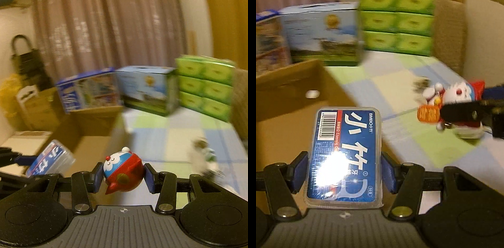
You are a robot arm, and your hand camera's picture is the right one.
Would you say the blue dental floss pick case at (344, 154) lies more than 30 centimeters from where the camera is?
No.

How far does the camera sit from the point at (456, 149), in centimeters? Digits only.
41.9

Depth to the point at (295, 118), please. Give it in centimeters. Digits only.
45.9

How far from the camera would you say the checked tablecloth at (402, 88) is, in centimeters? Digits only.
56.9

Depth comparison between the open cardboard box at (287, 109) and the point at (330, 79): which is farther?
open cardboard box at (287, 109)

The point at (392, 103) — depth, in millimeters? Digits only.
518

